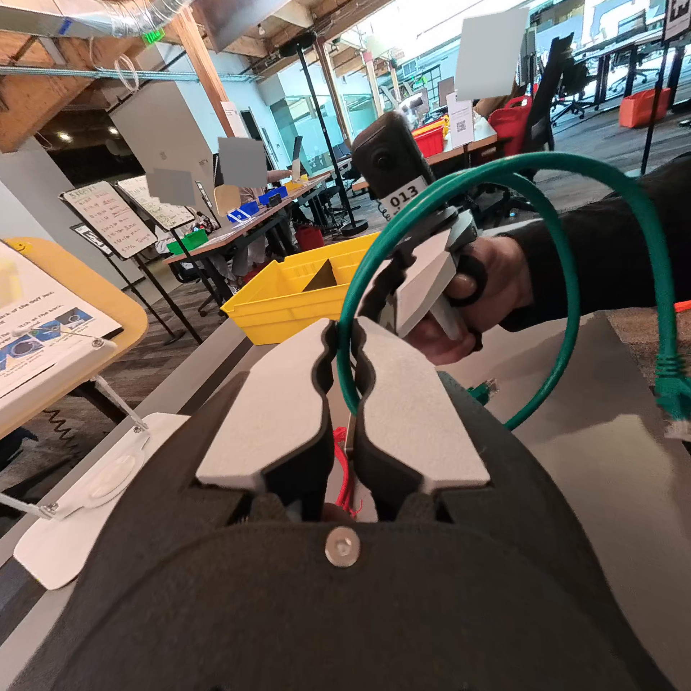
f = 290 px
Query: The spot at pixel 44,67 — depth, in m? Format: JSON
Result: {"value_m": 3.745}
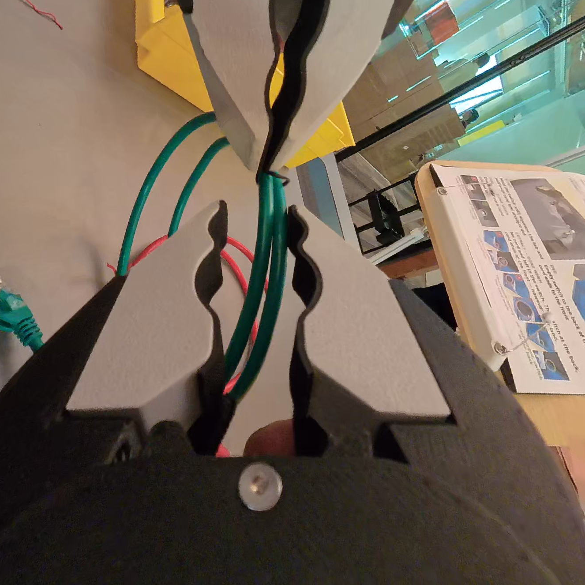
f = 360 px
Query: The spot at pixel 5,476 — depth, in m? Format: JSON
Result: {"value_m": 0.054}
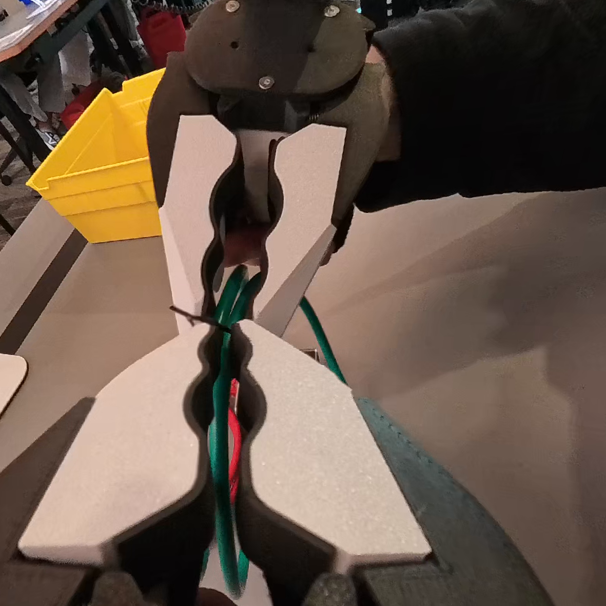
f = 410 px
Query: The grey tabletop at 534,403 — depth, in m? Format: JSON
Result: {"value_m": 0.270}
